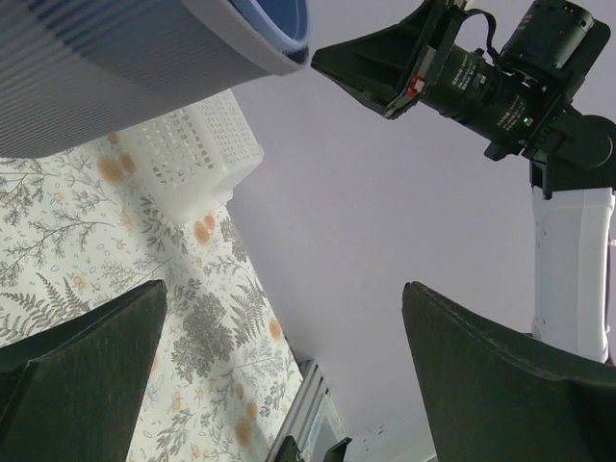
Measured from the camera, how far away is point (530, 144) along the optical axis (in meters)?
0.391

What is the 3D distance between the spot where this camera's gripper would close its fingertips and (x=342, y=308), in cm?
70.9

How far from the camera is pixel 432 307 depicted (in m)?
0.122

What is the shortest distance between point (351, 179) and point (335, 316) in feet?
0.926

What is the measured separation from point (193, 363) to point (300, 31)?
0.421 m

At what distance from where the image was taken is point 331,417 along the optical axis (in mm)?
870

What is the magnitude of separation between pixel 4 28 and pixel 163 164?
329mm

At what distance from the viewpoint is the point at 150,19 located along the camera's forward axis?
24.4 cm

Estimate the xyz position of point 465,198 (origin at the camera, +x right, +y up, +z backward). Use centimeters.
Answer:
(27.4, 5.6, -73.1)

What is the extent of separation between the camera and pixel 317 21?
70.6 centimetres

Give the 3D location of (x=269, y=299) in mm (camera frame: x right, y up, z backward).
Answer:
(-80, -144, -864)

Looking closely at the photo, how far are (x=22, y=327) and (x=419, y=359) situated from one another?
1.197 feet

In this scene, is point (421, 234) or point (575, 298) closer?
point (575, 298)

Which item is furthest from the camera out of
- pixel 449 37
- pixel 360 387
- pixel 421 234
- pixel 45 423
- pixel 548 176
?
pixel 360 387

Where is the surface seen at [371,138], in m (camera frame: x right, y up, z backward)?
(0.111, 0.164, -0.740)

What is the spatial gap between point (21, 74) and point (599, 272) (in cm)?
50.7

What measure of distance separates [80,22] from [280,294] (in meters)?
0.668

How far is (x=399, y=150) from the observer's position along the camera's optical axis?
735 millimetres

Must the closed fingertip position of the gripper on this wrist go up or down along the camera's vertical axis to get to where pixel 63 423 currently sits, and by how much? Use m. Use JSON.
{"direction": "down", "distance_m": 0.018}

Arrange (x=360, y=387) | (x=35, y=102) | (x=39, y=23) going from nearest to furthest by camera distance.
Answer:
(x=39, y=23), (x=35, y=102), (x=360, y=387)

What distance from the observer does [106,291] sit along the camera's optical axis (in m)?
0.450

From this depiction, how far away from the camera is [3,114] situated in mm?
308

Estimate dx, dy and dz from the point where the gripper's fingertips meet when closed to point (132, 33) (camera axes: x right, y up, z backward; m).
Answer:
(-0.101, 0.144, -0.104)

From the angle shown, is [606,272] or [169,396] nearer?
[606,272]

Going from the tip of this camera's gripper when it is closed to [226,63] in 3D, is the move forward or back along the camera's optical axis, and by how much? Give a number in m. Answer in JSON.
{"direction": "forward", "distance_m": 0.160}

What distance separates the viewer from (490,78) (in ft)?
1.220

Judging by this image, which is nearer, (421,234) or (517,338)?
(517,338)
